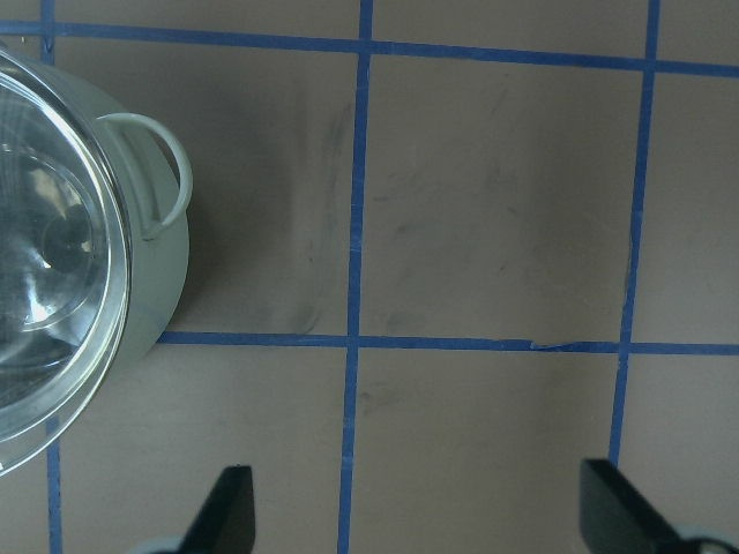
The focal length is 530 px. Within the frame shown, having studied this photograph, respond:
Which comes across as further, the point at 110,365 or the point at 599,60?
the point at 599,60

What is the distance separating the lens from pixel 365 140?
1.409ft

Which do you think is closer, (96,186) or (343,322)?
(96,186)

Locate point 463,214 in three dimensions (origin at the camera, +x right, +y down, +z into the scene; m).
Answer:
(0.072, -0.049, 0.442)

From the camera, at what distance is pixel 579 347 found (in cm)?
46.3

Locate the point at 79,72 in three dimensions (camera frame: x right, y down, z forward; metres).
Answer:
(-0.229, -0.155, 0.409)

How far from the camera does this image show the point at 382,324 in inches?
17.62

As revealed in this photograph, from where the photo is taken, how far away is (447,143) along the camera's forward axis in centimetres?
43.4

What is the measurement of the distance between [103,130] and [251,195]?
139mm

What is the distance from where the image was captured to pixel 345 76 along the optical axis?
0.42m

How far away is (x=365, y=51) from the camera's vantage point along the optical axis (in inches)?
16.60

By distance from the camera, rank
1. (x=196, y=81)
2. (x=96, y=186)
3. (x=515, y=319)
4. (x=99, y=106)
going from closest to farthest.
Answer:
(x=96, y=186) → (x=99, y=106) → (x=196, y=81) → (x=515, y=319)

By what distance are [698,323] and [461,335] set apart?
0.21 meters

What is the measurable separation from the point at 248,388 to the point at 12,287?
0.620 feet

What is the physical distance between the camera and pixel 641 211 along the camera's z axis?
17.83 inches

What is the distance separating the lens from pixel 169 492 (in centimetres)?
45.0

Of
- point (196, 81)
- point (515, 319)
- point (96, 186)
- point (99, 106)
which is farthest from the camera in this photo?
point (515, 319)

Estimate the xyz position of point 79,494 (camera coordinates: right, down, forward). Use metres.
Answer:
(-0.249, 0.185, 0.444)

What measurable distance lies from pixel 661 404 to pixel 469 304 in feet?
0.65

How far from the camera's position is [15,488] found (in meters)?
0.44

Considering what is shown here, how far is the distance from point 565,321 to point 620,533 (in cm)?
36.3

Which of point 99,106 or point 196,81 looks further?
point 196,81

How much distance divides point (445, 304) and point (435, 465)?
0.14 meters
